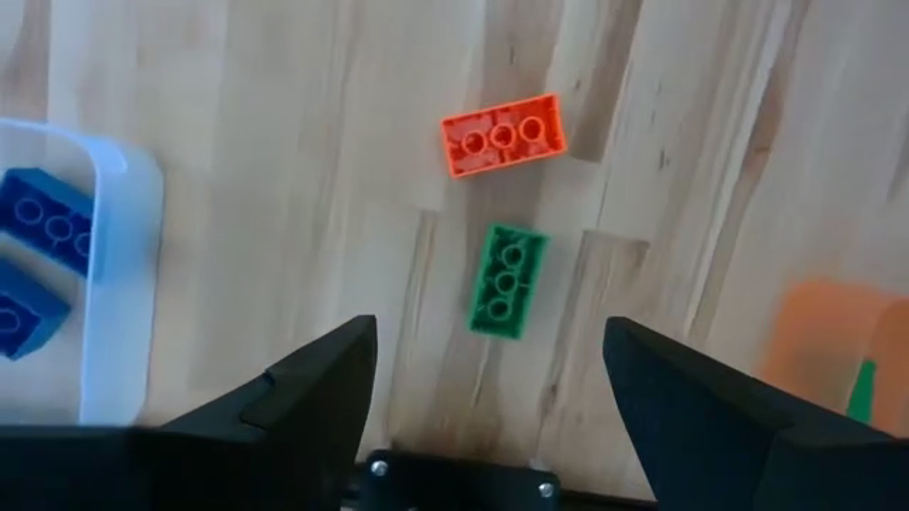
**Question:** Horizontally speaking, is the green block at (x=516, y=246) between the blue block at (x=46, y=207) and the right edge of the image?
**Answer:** Yes

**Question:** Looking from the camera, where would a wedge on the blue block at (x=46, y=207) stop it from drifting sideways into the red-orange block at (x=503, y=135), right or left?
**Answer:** Right

